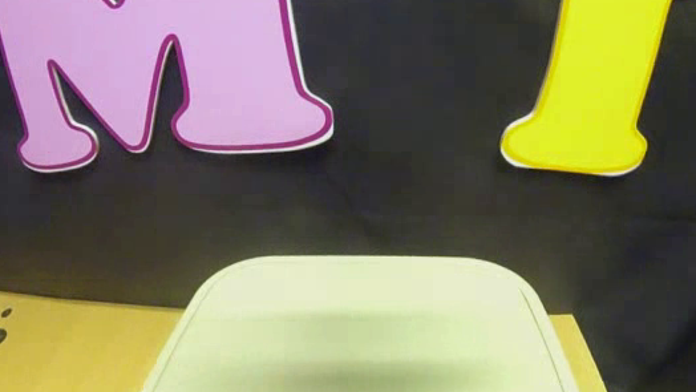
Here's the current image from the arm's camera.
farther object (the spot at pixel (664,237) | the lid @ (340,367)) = the spot at pixel (664,237)
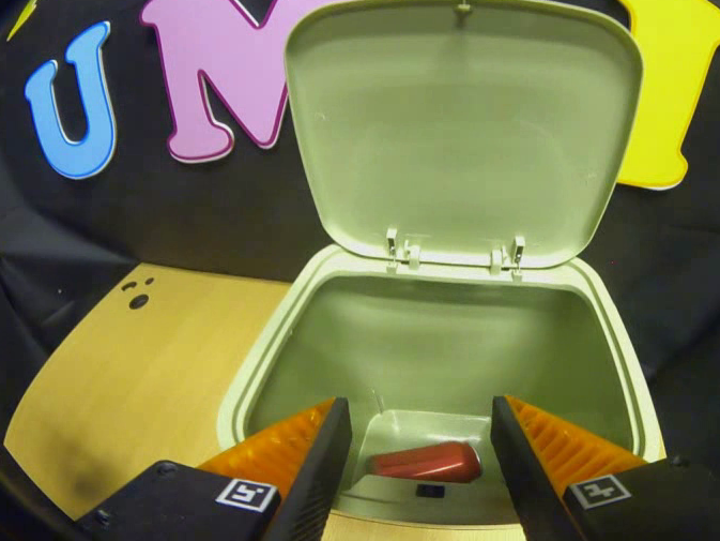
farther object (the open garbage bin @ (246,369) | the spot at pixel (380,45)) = the open garbage bin @ (246,369)
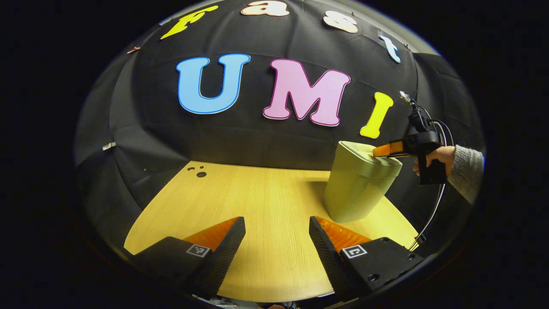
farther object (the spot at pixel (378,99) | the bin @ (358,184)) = the spot at pixel (378,99)
